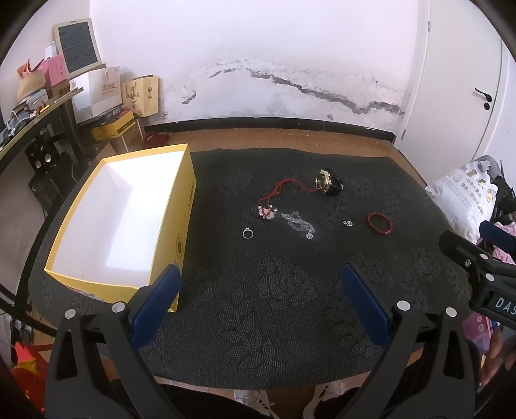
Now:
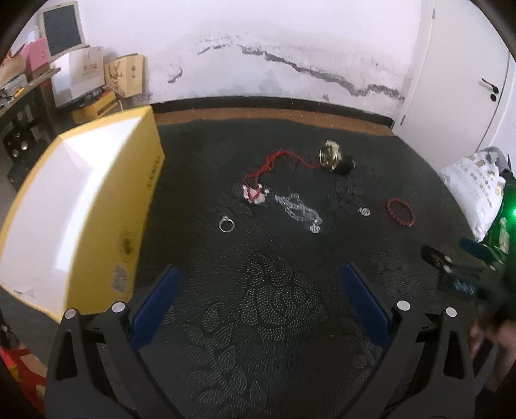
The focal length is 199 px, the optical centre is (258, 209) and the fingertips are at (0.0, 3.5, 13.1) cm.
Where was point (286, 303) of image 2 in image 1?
[288, 285]
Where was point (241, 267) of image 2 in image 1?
[258, 262]
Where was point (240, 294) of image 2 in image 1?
[258, 279]
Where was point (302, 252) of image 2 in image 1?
[300, 252]
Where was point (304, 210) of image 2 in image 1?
[302, 223]
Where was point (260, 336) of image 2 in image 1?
[271, 306]
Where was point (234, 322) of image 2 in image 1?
[253, 297]
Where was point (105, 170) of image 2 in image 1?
[163, 194]
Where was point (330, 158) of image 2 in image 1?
[323, 184]
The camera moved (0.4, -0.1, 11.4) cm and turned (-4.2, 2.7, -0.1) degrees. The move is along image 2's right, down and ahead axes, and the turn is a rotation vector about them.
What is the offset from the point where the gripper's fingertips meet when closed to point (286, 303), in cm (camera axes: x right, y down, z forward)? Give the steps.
Same point in image 1: (288, 285)
Lens distortion: small
Corrected for the turn = (288, 285) rotated by (4.2, -2.7, 0.1) degrees = (278, 268)
Disparity in y = 268 - 303 = -35 px
Pixels from centre = 268 - 209 = 59 px
Depth = (focal length · move down - pixels from centre · move ahead) / disparity = (199 · (-0.1) - 59 · 11.4) / (-35) = (-19.9 - 672.6) / (-35) = -692.5 / (-35) = 19.8 cm
Right of the camera ≈ 3.1 cm
Down from the camera ≈ 10.3 cm
Offset = (right, down, depth) - fingertips = (3.1, 10.3, 19.8) - (0.0, 3.5, 13.1) = (3.1, 6.8, 6.7) cm
If I closed now, would that point be between the fingertips? no
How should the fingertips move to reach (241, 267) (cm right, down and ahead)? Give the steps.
Same point in image 1: (258, 262)
Lens distortion: small
Corrected for the turn = (258, 262) rotated by (4.2, -2.7, 0.1) degrees = (249, 247)
Disparity in y = 247 - 267 = -20 px
Pixels from centre = 247 - 209 = 38 px
Depth = (focal length · move down - pixels from centre · move ahead) / disparity = (199 · (-0.1) - 38 · 11.4) / (-20) = (-19.9 - 433.2) / (-20) = -453.1 / (-20) = 22.7 cm
Right of the camera ≈ -2.1 cm
Down from the camera ≈ 6.9 cm
Offset = (right, down, depth) - fingertips = (-2.1, 6.9, 22.7) - (0.0, 3.5, 13.1) = (-2.1, 3.4, 9.6) cm
If I closed now, would that point be between the fingertips? no
